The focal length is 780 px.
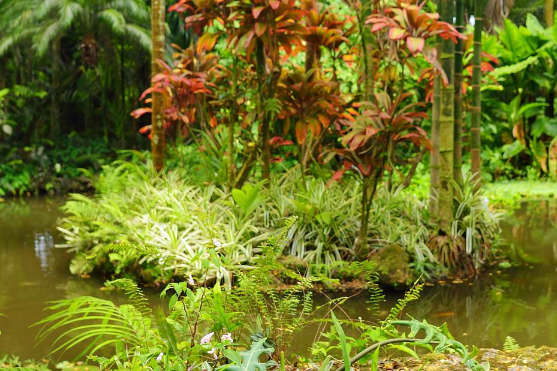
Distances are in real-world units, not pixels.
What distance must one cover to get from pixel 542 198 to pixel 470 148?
13.4 feet

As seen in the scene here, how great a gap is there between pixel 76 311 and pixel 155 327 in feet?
1.09

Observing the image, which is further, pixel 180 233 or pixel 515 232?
pixel 515 232

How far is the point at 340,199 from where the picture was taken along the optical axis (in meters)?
6.55

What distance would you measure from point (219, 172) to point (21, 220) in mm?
4184

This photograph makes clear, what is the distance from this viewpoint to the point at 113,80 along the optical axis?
14.2 m

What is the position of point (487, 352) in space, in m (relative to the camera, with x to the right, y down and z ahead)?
(0.95, 0.76, 3.51)

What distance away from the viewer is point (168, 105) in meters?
8.27

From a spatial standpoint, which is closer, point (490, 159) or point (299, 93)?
point (299, 93)

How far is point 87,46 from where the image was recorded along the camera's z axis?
13032 millimetres

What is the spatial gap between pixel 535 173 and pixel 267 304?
32.1ft

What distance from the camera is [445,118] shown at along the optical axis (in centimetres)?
641

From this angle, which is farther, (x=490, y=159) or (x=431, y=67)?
(x=490, y=159)

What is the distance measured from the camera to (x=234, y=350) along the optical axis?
2791 millimetres

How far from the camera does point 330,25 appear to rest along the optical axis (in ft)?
21.6

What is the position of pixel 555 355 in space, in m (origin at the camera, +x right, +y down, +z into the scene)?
(1.24, 0.77, 3.41)

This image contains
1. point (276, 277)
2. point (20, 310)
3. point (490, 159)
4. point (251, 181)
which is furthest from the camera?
point (490, 159)

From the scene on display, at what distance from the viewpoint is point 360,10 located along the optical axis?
630 centimetres

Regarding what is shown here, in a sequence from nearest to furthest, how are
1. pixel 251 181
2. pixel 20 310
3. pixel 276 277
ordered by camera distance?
pixel 276 277
pixel 20 310
pixel 251 181

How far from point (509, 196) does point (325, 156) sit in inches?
182

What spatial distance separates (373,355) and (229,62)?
4703 mm

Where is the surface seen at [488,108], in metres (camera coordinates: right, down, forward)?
(3.68, -1.34, 13.27)

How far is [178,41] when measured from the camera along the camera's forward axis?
14.6 m
